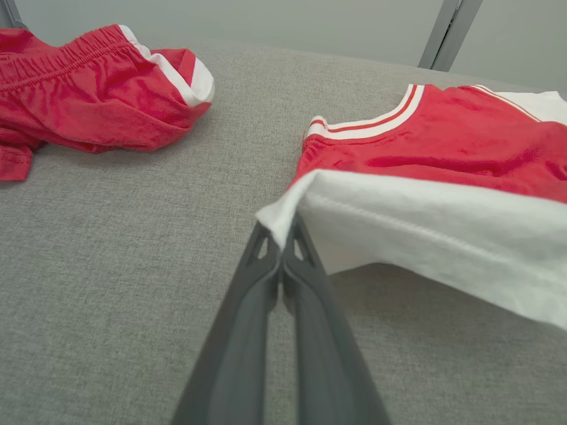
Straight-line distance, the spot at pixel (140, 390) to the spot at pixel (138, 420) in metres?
0.011 m
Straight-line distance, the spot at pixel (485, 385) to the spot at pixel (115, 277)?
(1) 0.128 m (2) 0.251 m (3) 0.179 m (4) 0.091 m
(3)
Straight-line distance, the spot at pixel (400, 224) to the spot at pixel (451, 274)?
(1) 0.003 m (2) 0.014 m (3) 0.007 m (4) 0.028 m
(4)
